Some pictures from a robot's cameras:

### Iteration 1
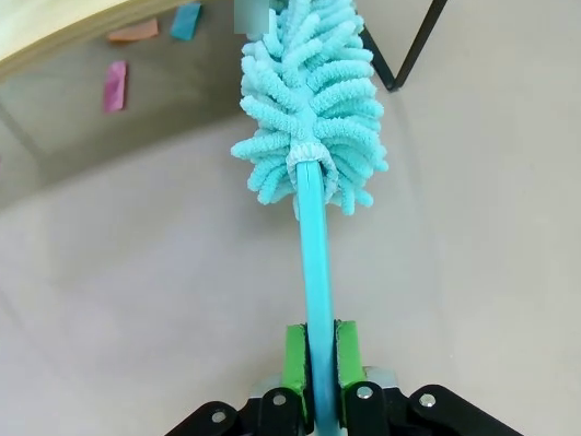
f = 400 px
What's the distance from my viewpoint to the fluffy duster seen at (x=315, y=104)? 0.142 metres
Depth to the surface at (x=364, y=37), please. 0.327 metres
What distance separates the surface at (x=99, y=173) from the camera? 0.286 metres
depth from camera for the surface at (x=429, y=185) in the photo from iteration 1 0.296 metres
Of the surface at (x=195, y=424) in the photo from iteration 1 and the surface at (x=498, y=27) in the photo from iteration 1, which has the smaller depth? the surface at (x=195, y=424) in the photo from iteration 1

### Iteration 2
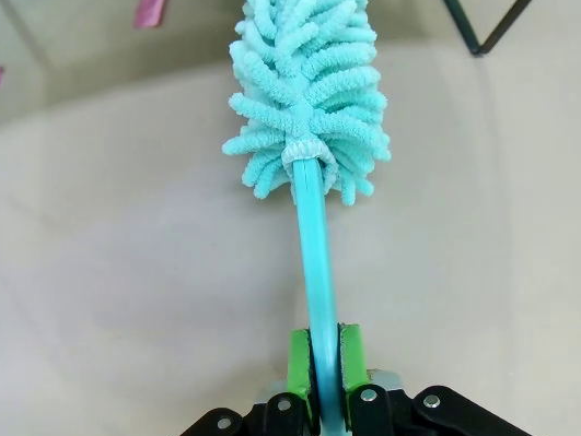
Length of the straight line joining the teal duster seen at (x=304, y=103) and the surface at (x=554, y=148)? 0.205 metres
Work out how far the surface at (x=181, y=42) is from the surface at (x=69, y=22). 0.095 metres
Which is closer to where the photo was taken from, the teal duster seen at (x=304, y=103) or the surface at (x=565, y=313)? the teal duster seen at (x=304, y=103)
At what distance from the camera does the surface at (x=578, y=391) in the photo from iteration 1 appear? 0.260 metres

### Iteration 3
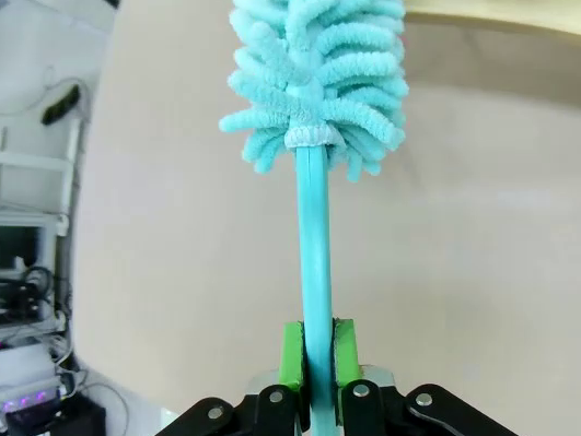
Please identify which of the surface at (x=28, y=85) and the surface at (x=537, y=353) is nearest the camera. the surface at (x=537, y=353)
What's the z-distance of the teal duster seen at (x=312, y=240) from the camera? 0.132 metres
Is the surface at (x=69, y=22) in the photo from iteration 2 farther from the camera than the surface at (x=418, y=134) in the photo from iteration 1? nope
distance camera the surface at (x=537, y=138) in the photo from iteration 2 0.237 metres
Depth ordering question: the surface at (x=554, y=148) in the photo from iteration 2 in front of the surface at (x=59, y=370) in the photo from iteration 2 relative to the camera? nope
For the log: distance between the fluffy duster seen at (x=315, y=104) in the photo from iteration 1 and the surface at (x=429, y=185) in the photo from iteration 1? 0.183 metres
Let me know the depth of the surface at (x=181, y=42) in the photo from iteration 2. 0.234 metres
